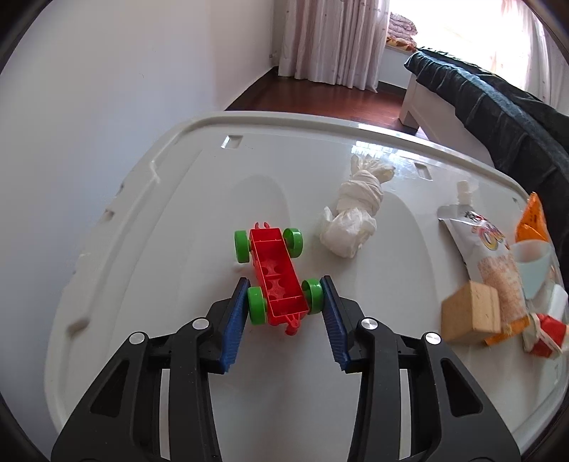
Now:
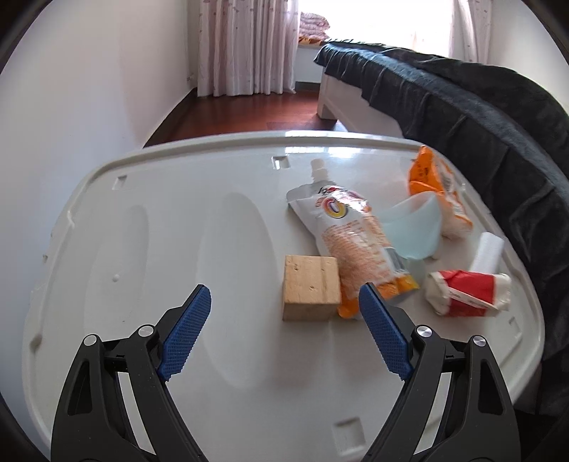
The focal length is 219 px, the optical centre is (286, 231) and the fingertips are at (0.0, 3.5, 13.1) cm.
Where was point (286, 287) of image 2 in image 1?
[472, 312]
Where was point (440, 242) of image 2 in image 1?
[540, 288]
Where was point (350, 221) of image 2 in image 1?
[499, 256]
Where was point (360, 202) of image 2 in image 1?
[502, 237]
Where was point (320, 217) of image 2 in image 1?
[478, 245]
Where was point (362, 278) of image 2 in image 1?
[509, 312]
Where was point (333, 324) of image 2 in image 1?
[472, 348]
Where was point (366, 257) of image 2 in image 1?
[513, 293]
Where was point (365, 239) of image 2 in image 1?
[510, 276]
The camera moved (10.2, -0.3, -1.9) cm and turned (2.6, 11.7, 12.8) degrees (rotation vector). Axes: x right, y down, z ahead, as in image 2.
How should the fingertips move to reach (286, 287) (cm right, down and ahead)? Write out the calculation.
Same point in image 1: (472, 312)
Lens distortion: too large to triangulate
Depth by eye ≈ 12.8 cm
Right of the camera = (x - centre x) · depth / focal length = (286 - 286) · 12.8 / 219 = 0.0 cm
Down from the camera = (y - centre y) · depth / focal length = (287 - 231) · 12.8 / 219 = 3.3 cm
Offset = (right, down, depth) - fingertips = (0.0, 3.3, 12.8) - (0.0, 3.5, 13.1) = (0.0, -0.2, -0.3) cm
Between the fingers? yes
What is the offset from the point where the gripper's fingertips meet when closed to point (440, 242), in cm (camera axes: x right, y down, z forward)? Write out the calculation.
Same point in image 1: (540, 288)
Lens distortion: too large to triangulate
Depth by eye ≈ 19.5 cm
Right of the camera ≈ 16.7 cm
Down from the camera ≈ 1.2 cm
Offset = (right, down, depth) - fingertips = (16.7, 1.2, 19.5) - (0.0, 3.5, 13.1) = (16.7, -2.3, 6.4) cm
Between the fingers? no
